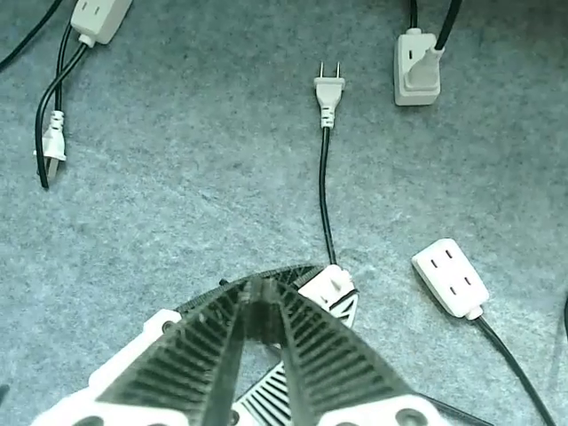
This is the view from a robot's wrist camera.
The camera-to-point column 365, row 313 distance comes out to 29 cm.
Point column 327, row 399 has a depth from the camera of 8 cm.
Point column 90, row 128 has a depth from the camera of 33 cm.
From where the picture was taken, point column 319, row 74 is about 32 cm away.
